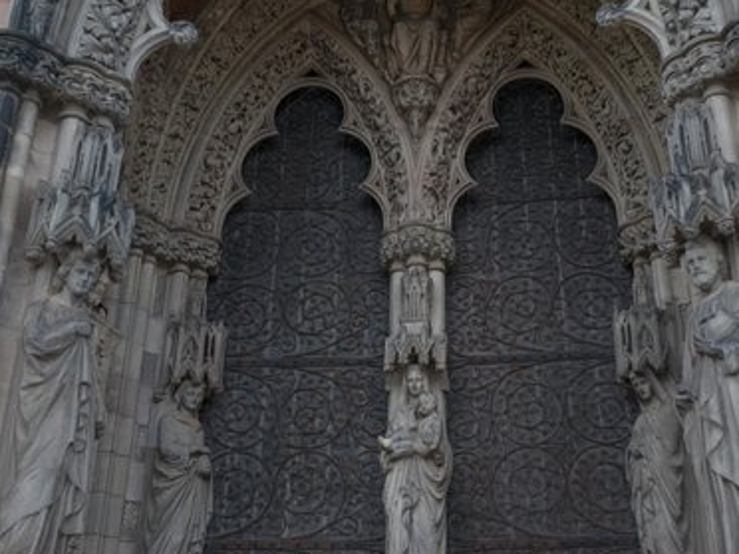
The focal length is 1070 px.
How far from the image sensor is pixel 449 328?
8608 millimetres

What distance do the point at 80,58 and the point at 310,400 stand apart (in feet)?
10.1

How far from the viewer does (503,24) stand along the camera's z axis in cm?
962

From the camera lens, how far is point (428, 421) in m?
7.82

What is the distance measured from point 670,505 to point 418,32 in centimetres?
466

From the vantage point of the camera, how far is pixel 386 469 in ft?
25.5

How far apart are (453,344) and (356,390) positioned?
855 millimetres

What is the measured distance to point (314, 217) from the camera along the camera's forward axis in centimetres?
922

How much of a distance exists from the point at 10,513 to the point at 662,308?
467cm

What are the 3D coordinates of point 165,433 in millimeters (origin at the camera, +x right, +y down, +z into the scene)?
(-1477, 1142, 7904)

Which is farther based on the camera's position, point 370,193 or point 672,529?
point 370,193

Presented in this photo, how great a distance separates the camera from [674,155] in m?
6.74

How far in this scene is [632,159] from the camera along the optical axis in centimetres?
870

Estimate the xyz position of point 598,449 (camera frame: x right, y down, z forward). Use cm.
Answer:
(172, 130, 799)

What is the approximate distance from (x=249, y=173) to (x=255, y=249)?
0.75m

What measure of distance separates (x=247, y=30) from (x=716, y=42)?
14.0 ft

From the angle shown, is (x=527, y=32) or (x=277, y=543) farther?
(x=527, y=32)

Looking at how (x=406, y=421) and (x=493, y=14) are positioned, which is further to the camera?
(x=493, y=14)

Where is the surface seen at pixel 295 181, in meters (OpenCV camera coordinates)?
(-0.64, -0.83, 9.38)

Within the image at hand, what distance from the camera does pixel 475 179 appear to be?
920cm

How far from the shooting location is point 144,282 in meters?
8.32
